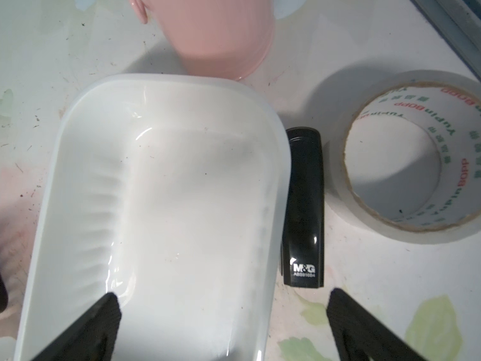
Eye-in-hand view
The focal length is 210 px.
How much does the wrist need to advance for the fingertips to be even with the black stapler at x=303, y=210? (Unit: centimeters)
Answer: 5.0
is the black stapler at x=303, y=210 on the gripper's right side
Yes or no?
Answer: yes
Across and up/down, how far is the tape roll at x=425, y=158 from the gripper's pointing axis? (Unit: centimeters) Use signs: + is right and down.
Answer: 14.5, -3.2
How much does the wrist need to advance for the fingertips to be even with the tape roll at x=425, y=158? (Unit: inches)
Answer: 3.1
